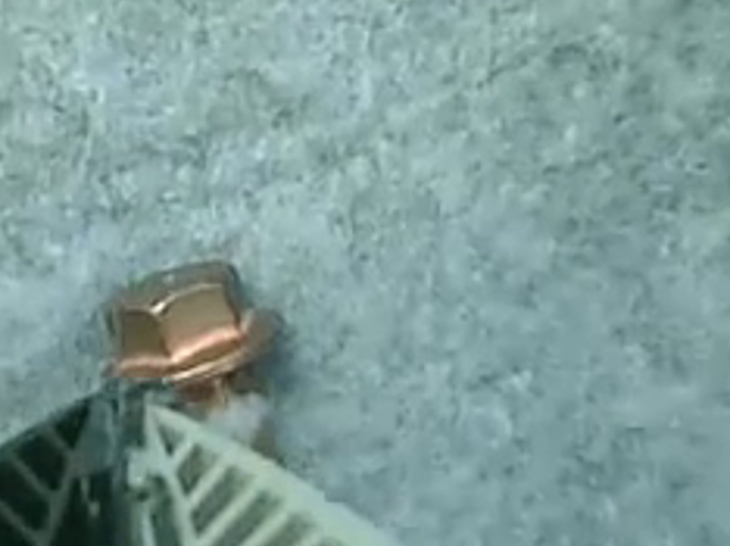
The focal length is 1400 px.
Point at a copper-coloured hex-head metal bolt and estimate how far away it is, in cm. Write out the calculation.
Pixel: (185, 329)
Edge pixels: (113, 300), (263, 352)
Apparent size = sqrt((263 - 113)^2 + (352 - 300)^2) = 159 px
Real size: about 1.7 cm
Depth = focal length * real size / apparent size = 1400 * 1.7 / 159 = 15.0 cm
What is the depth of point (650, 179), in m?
0.16
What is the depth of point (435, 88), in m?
0.16
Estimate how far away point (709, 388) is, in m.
0.16
